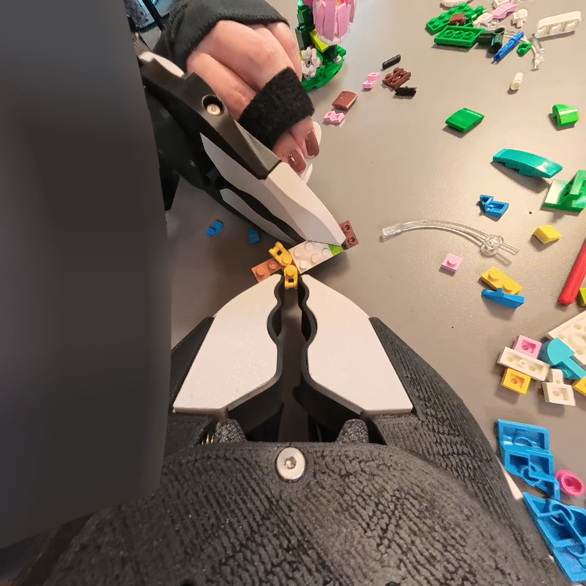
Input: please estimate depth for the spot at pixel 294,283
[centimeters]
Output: About 14.1 centimeters
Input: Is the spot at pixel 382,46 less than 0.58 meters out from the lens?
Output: Yes
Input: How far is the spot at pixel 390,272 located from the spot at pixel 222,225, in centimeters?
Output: About 14.2 centimeters
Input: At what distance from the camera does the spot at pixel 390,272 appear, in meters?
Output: About 0.150 meters
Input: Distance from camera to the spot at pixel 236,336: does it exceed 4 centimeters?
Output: Yes
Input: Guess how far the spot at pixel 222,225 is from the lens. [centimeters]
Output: About 21.2 centimeters
